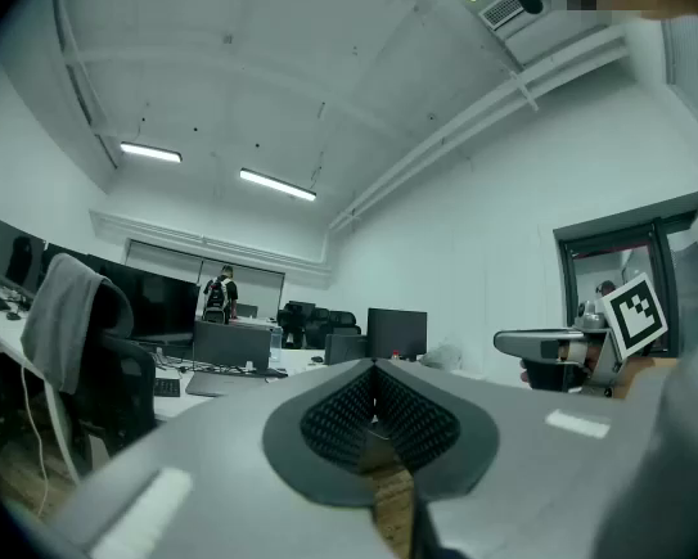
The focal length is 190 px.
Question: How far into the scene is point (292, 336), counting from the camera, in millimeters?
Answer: 3318 millimeters or so.

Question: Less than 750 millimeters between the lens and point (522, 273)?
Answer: no

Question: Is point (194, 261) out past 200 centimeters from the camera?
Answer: yes

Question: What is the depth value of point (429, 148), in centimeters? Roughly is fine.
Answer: Roughly 179 centimeters.

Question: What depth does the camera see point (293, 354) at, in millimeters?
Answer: Depth: 1622 millimeters.

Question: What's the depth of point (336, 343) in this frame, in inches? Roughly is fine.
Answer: 52 inches, roughly.

